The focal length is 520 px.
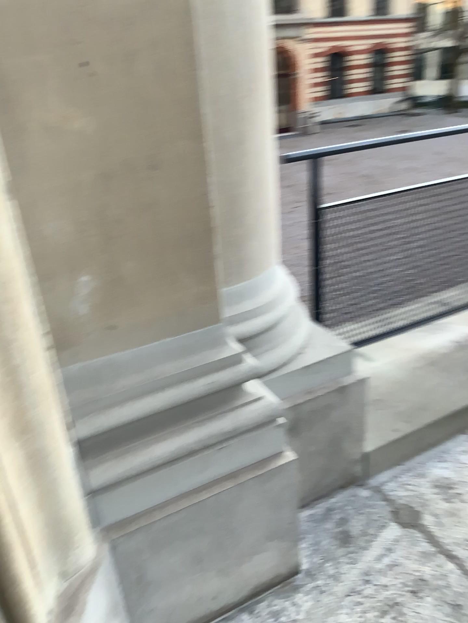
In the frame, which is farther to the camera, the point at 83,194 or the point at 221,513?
the point at 221,513

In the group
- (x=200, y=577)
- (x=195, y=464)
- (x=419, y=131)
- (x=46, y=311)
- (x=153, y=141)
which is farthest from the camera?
(x=419, y=131)

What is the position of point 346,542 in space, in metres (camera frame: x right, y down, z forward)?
(0.38, 0.80, 1.74)

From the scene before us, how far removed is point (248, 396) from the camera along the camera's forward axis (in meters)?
1.39

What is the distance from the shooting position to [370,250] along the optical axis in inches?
83.4

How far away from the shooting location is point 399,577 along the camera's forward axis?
5.28 ft

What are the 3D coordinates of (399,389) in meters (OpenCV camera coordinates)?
(0.72, 0.37, 2.23)

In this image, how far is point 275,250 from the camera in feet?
5.23

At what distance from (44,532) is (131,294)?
527 mm

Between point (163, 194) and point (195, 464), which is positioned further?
point (195, 464)

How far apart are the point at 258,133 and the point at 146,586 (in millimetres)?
1254

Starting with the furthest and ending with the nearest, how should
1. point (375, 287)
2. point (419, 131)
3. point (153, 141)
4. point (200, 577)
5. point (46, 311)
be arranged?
1. point (375, 287)
2. point (419, 131)
3. point (200, 577)
4. point (153, 141)
5. point (46, 311)

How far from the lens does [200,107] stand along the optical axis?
110 centimetres

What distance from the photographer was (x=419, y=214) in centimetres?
218

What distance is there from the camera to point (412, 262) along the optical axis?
2.25 m

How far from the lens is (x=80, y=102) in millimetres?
1014

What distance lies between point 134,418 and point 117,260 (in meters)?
0.39

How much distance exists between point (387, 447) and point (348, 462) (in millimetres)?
191

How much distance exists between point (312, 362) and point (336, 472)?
0.47 metres

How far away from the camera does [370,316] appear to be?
89.1 inches

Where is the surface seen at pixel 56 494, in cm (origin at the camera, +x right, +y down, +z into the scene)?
(-36, 39, 106)

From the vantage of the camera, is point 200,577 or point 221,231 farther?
point 200,577

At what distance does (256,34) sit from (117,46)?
465 mm
